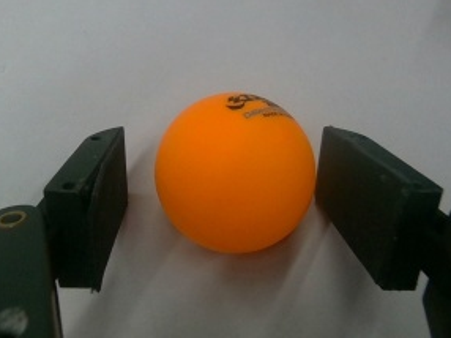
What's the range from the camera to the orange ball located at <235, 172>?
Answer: around 7.1 centimeters
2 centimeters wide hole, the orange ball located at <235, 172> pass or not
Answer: no
